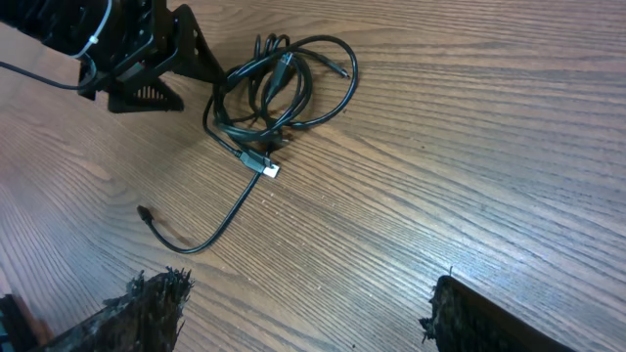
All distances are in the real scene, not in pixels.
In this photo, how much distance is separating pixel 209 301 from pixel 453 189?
237 mm

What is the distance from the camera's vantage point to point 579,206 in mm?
206

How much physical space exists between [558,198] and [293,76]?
0.261m

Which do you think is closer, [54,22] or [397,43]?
[54,22]

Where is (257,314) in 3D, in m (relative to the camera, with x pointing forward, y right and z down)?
(0.273, -0.045, 0.121)

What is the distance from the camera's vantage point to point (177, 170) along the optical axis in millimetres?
374

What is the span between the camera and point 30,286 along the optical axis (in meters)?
0.416

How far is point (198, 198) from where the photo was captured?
0.346 meters

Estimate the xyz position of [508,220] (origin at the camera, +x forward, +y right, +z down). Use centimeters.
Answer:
(21.9, 13.8, 3.2)

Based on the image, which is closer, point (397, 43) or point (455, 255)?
point (455, 255)

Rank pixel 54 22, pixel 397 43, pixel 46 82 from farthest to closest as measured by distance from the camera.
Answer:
pixel 46 82 > pixel 397 43 > pixel 54 22

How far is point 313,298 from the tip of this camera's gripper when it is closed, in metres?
0.176

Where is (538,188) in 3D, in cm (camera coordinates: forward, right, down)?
(21.9, 15.9, 1.0)

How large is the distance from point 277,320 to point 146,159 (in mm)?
271

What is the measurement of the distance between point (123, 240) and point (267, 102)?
235mm

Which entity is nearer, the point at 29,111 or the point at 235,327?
the point at 235,327

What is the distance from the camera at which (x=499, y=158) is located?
23.5 cm

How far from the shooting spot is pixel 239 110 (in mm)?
365

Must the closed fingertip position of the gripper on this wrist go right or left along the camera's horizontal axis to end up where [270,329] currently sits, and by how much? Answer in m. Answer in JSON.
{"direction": "left", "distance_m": 0.033}

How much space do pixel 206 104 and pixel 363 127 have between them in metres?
0.209

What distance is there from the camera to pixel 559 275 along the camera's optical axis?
198 millimetres

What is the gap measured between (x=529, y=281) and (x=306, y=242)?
16.3 cm

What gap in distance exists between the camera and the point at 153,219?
0.364m

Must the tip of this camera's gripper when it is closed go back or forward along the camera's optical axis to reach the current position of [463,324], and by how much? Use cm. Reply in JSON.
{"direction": "back", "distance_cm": 1.7}

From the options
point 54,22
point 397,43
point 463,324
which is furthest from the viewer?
point 397,43

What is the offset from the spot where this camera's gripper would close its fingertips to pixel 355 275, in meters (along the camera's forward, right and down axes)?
(0.155, 0.036, 0.045)

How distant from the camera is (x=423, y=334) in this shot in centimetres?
21.8
